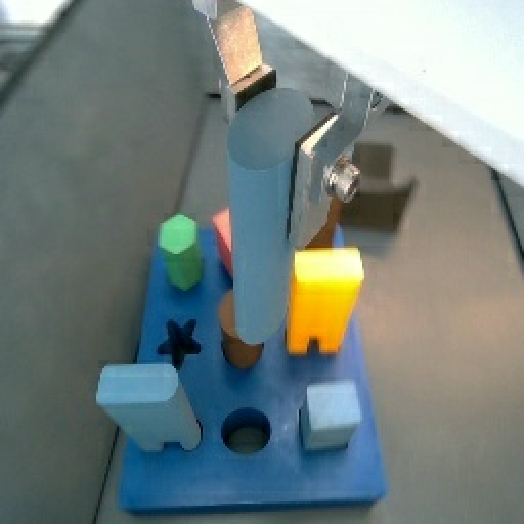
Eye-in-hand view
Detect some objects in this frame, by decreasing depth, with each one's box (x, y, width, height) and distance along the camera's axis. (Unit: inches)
- red block: [213, 209, 20, 69], 13.3 in
- green hexagonal block: [158, 215, 45, 76], 12.9 in
- brown cylinder: [219, 291, 45, 77], 11.8 in
- blue shape sorting board: [119, 229, 268, 283], 10.9 in
- yellow block: [287, 248, 77, 106], 9.8 in
- light blue cube: [299, 381, 63, 69], 9.8 in
- light blue rounded block: [96, 364, 105, 88], 8.1 in
- light blue rounded block: [227, 88, 86, 256], 5.0 in

